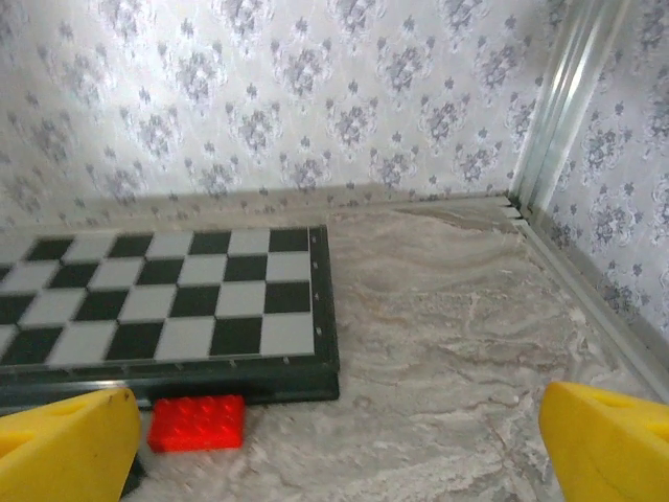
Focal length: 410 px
In three-dimensional space, how far apart are the red block at (197, 421) and the checkerboard at (167, 303) in millimeters? Format: JSON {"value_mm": 108}
Need to know the nearer one: the red block at (197, 421) or the checkerboard at (167, 303). Format: JSON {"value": "red block"}
Give your best guess for how wide the red block at (197, 421) is. (Unit: millimeters) Format: JSON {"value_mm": 36}
